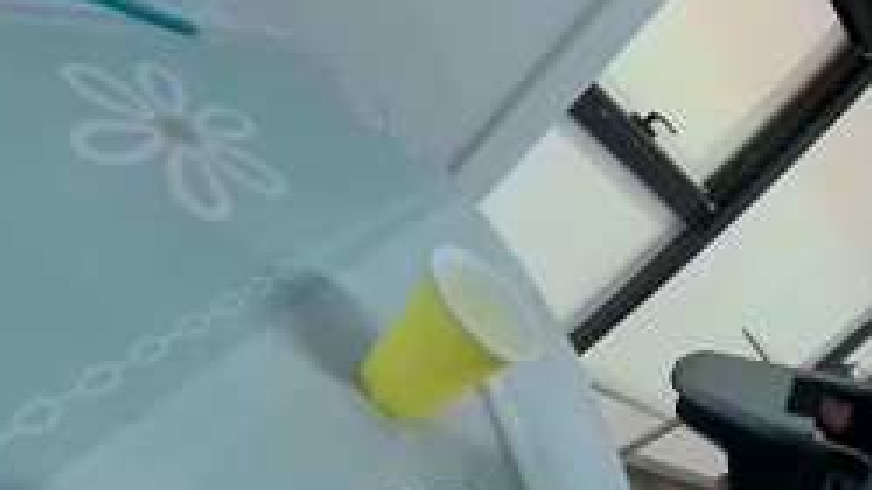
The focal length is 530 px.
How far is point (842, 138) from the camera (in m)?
1.534
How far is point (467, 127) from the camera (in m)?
1.032
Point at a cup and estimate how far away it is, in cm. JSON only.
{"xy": [464, 327], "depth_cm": 23.8}
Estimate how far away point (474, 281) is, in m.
0.283
